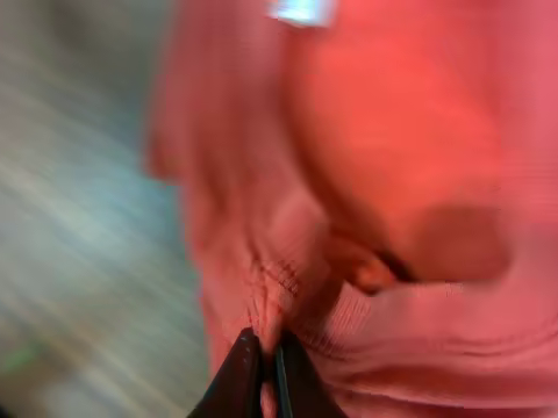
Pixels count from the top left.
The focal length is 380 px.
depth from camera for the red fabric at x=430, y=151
Its depth is about 0.138 metres.
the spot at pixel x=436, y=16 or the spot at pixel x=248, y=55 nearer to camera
Closer: the spot at pixel x=436, y=16
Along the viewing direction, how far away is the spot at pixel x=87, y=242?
I'd estimate 0.231 metres.
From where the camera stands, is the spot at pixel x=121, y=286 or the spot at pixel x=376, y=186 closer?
the spot at pixel x=376, y=186
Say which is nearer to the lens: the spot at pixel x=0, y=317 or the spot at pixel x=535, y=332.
The spot at pixel x=535, y=332.
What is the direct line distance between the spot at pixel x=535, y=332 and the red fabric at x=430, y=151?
Estimated: 0.074 metres.
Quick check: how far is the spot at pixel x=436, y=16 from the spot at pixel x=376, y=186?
Roughly 0.063 metres.
